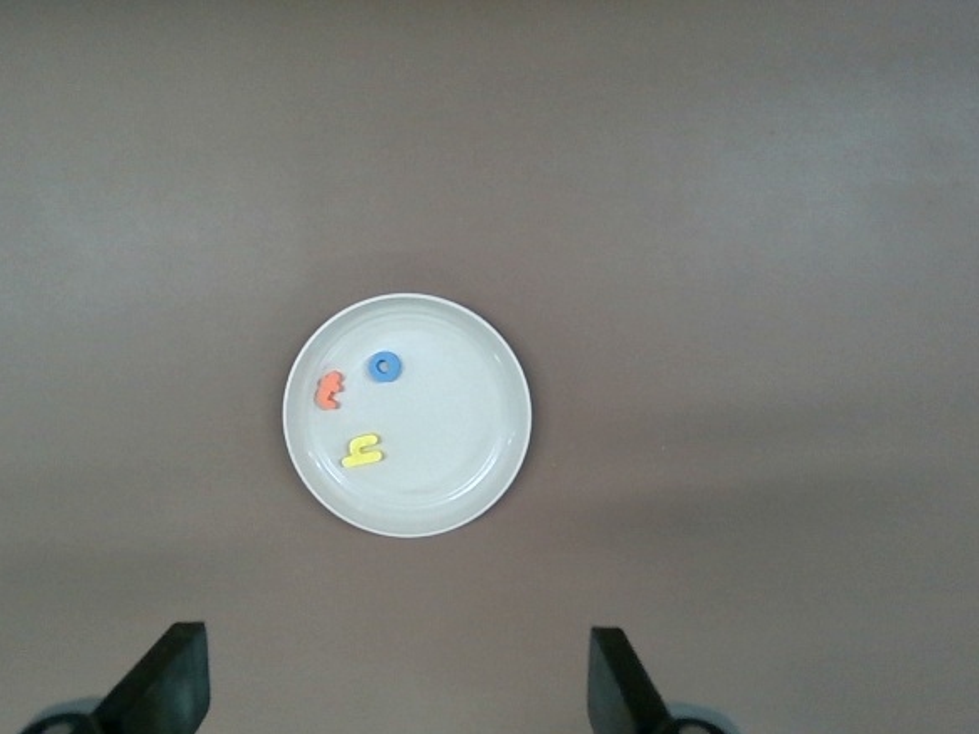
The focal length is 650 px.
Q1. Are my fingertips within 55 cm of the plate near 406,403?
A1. Yes.

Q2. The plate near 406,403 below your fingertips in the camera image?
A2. No.

